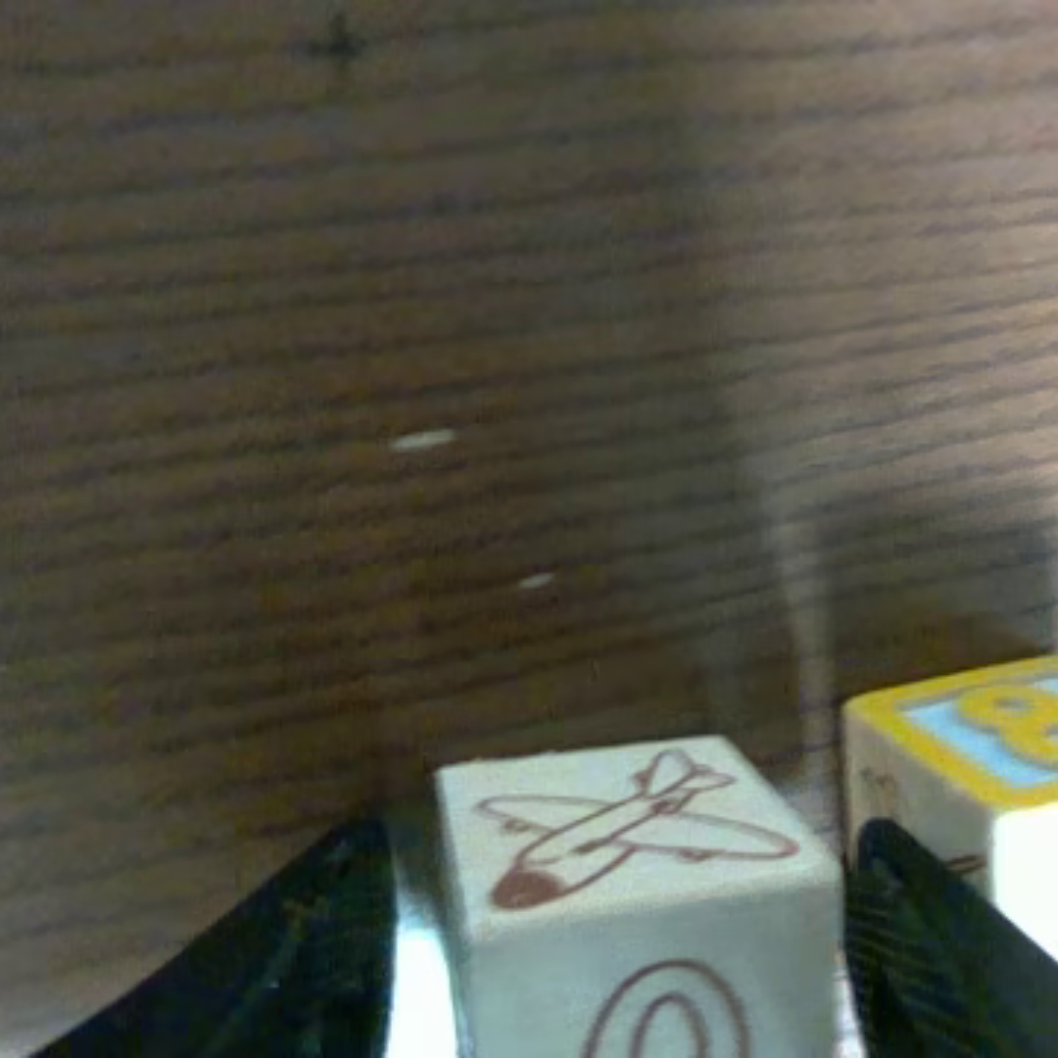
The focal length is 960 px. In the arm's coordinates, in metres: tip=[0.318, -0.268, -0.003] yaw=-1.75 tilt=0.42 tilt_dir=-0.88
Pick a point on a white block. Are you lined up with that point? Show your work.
White block: at (642, 871)
Where the gripper would land: (608, 868)
Gap right in the picture ≈ -0.003 m
Gap up in the picture ≈ 0.010 m
Picture right, in the arm's axes = (cos(yaw), sin(yaw)) = (cos(-1.75), sin(-1.75)) = (-0.178, -0.984)
Picture up, in the arm's axes = (-sin(yaw), cos(yaw)) = (0.984, -0.178)
Move = gap right × picture right + gap up × picture up = -0.003 × (-0.178, -0.984) + 0.010 × (0.984, -0.178) = (0.010, 0.001) m
Target = tip + move = (0.318, -0.268) + (0.010, 0.001) = (0.328, -0.267) m
Length of the move = √(0.010² + 0.001²) = 0.010 m
Lined up (within 0.02 m)? 0.010 < 0.02, so yes
